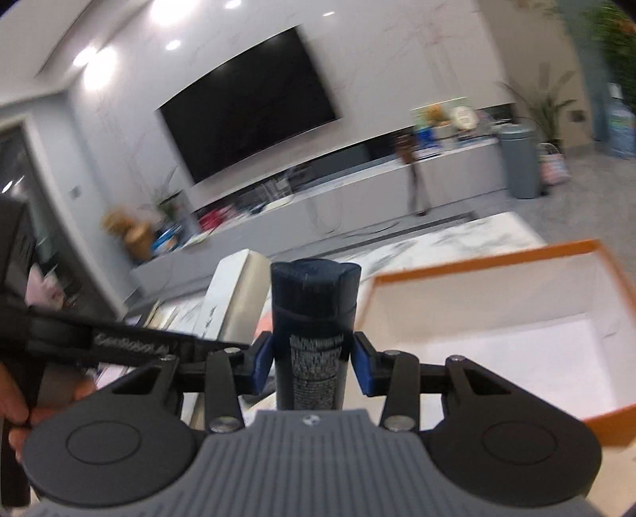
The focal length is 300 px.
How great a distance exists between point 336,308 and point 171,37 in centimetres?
257.5

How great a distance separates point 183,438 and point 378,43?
206.5cm

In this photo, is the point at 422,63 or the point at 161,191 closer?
the point at 422,63

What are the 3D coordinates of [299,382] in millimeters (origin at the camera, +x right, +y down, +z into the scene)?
(-6, 50, 122)

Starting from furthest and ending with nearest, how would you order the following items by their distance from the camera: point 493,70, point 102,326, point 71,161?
1. point 71,161
2. point 493,70
3. point 102,326

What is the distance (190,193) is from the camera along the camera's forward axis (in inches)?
88.87

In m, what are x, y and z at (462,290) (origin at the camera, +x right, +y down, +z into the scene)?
(0.180, 0.029, 0.328)

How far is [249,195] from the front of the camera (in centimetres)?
217.5

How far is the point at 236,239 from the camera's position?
82.52 inches

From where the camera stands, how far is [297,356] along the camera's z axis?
0.117 meters

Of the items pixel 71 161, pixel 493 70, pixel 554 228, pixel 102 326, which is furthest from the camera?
pixel 71 161

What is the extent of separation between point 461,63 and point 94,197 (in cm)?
335.8

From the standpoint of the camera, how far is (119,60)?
1.713m

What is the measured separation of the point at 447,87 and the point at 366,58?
0.557m

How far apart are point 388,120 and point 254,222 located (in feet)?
3.735

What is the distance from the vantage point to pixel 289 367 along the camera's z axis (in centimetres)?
12.1

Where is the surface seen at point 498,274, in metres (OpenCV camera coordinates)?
(0.218, 0.009, 0.305)

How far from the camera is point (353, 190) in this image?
1772mm

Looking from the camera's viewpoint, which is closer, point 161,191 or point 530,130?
point 530,130

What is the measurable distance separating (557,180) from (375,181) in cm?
117.5

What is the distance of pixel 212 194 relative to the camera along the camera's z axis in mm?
2233

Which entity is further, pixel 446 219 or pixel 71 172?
pixel 71 172

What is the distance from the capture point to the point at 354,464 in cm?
4.1
